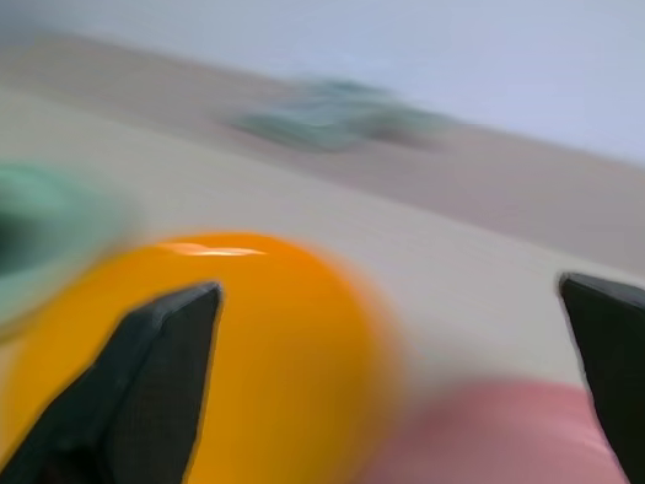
the spot at <333, 335> camera range	27 centimeters
camera depth of the spot at <350, 273>	32 centimeters
range delta the spot at <338, 103> minus the spot at <194, 382>	44 centimeters
